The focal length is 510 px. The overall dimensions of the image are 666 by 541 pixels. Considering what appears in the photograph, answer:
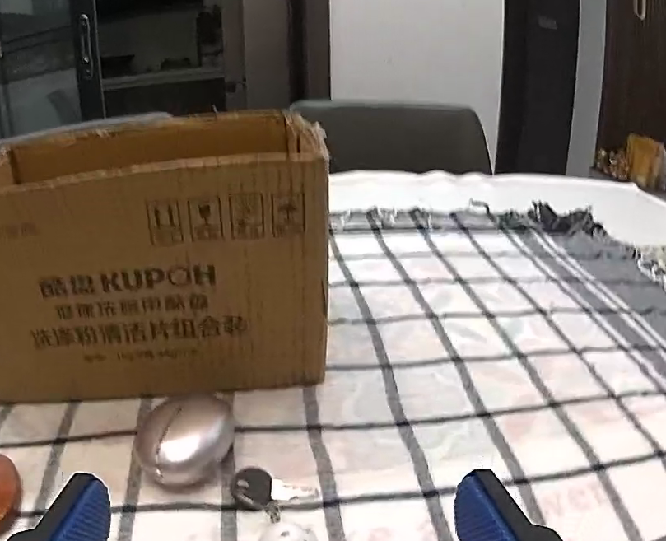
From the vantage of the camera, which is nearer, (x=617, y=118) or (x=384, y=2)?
(x=384, y=2)

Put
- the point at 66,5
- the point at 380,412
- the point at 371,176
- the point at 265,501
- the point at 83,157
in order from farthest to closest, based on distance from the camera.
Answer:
the point at 66,5
the point at 371,176
the point at 83,157
the point at 380,412
the point at 265,501

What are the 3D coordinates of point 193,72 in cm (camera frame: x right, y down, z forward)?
(-89.3, -135.9, 314.8)

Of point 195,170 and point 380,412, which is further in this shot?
point 380,412

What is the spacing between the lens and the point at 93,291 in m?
0.26

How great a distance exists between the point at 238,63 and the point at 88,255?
1597 mm

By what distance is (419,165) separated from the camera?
2.813ft

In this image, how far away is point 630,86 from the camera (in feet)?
7.98

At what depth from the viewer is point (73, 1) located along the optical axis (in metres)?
1.30

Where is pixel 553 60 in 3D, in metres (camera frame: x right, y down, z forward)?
(1.446, -1.396, 2.894)

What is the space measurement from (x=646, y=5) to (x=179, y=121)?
9.976 ft

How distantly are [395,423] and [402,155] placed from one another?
2.095 ft

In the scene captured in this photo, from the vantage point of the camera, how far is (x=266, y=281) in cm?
27.7

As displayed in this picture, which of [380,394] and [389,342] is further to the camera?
[389,342]

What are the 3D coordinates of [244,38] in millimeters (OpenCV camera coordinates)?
(-285, -813, 1612)

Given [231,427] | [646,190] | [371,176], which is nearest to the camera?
[231,427]

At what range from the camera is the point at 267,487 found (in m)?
0.24

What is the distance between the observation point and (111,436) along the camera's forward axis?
10.61 inches

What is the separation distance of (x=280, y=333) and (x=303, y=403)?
47 millimetres

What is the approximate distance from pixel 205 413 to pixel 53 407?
0.12 metres

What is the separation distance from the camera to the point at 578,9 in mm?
2527

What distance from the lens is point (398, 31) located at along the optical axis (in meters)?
1.48

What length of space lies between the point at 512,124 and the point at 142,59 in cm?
270.9
